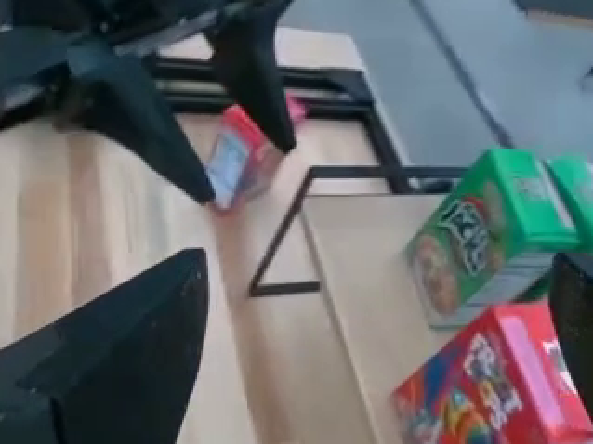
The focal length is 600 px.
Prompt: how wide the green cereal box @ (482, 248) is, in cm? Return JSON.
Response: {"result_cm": 8.2}

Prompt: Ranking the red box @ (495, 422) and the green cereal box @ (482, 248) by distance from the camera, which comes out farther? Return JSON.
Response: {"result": "green cereal box"}

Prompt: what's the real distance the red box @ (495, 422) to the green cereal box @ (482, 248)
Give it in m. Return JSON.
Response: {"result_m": 0.120}

